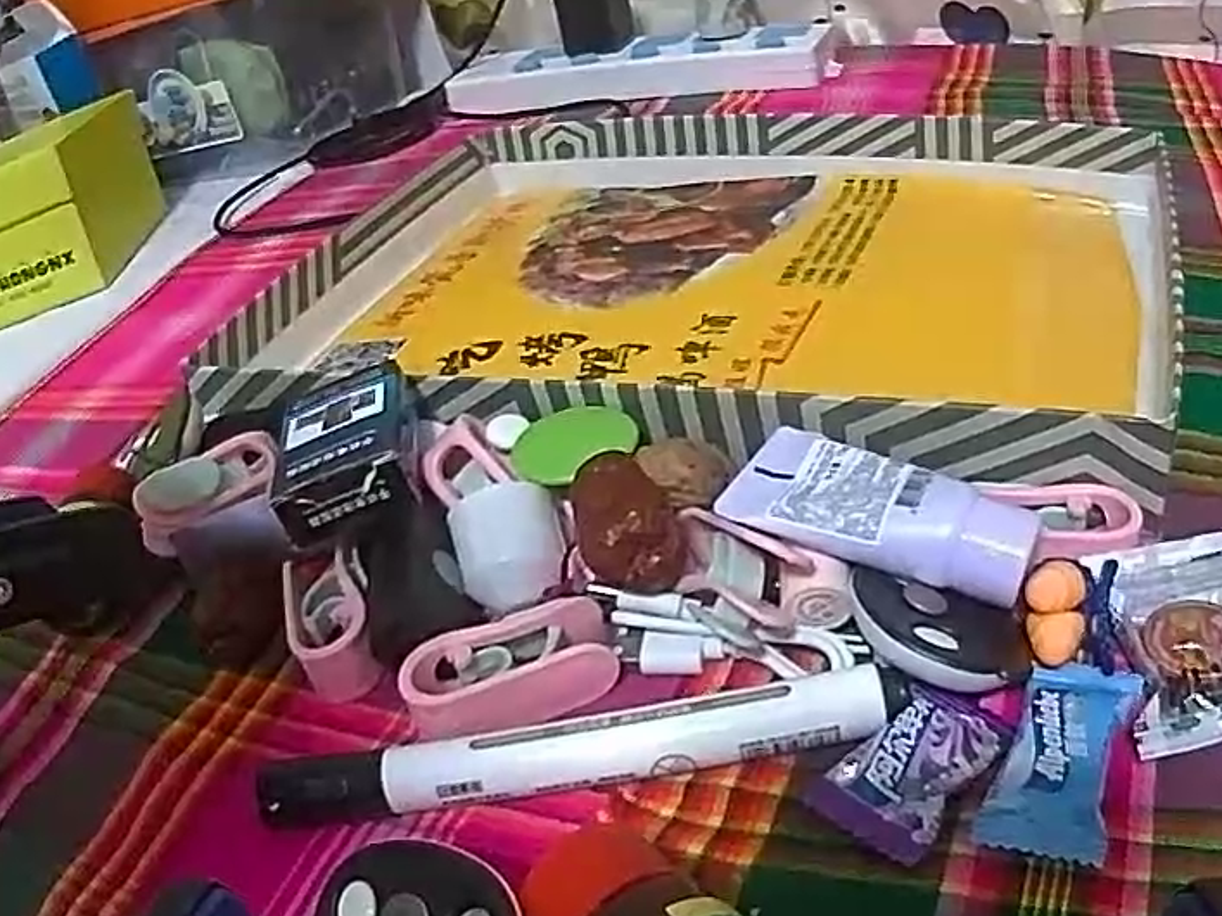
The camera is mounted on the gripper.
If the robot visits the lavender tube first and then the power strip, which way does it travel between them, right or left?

Left.

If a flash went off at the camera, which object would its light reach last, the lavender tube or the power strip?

The power strip.

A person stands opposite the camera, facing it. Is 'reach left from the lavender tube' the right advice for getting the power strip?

No.

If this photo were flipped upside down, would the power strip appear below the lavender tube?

Yes.

